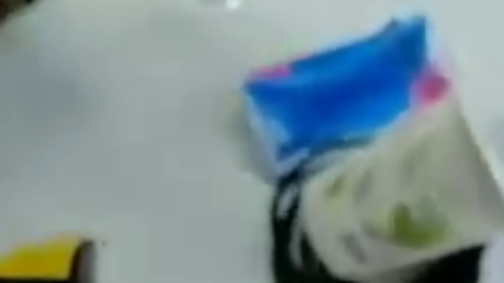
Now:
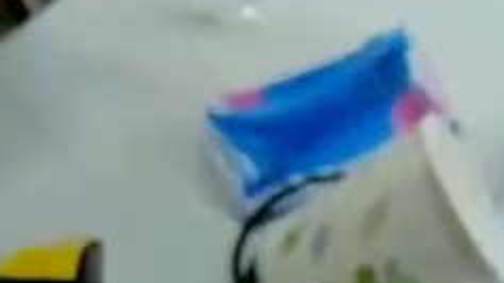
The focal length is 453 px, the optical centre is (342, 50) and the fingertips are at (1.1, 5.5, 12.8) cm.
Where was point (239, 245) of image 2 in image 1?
[275, 200]
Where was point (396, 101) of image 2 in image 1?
[415, 77]
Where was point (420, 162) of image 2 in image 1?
[454, 119]
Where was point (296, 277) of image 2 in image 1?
[338, 218]
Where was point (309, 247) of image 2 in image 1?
[352, 190]
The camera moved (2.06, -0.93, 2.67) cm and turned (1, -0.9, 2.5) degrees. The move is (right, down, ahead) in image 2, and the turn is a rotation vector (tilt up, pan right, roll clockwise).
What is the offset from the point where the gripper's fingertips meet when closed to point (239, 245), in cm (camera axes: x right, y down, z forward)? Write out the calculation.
Same point in image 1: (275, 200)
Lens distortion: too large to triangulate
Depth by eye ≈ 19.5 cm
Right of the camera ≈ -4.9 cm
Down from the camera ≈ 9.2 cm
Offset = (right, down, depth) − fingertips = (-4.9, 9.2, 19.5) − (1.1, 5.5, 12.8) = (-6.0, 3.7, 6.7) cm
Between the fingers? no
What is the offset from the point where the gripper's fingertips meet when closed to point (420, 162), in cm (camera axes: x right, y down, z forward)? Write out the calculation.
Same point in image 1: (454, 119)
Lens distortion: small
Corrected for the turn = (454, 119) rotated by (-1, 0.9, -2.5) degrees = (465, 122)
Disparity in x = 465 − 420 = 45 px
Pixels from centre = 465 − 342 = 123 px
Depth = (focal length × move right − pixels from centre × move ahead) ÷ disparity = (453 × 2.06 − 123 × 2.67) ÷ 45 = (933.18 − 328.41) ÷ 45 = 604.77 ÷ 45 = 13.4 cm
Right of the camera = (x − centre x) × depth ÷ focal length = (420 − 342) × 13.4 ÷ 453 = 2.3 cm
Down from the camera = (y − centre y) × depth ÷ focal length = (162 − 50) × 13.4 ÷ 453 = 3.3 cm
Offset = (right, down, depth) − fingertips = (2.3, 3.3, 13.4) − (1.1, 5.5, 12.8) = (1.2, -2.2, 0.6) cm
Between the fingers? no
